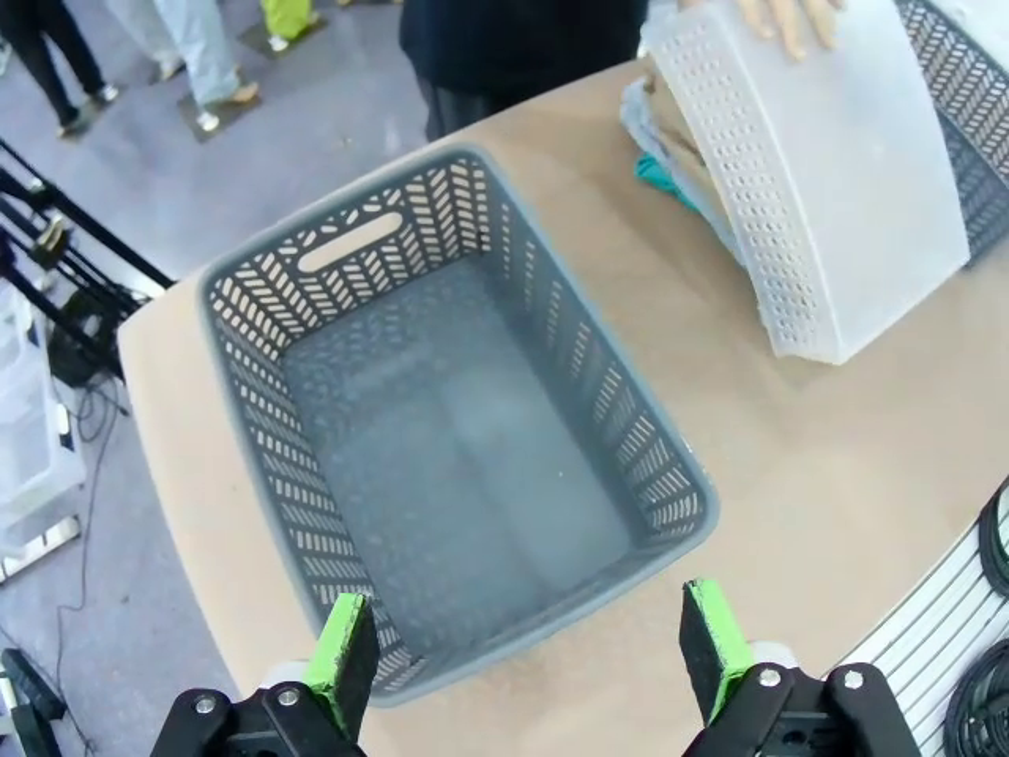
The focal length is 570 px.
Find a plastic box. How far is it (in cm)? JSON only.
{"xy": [467, 464], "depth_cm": 42.5}
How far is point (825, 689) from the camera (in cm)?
7.8
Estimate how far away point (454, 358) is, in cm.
45.3
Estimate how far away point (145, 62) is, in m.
1.976
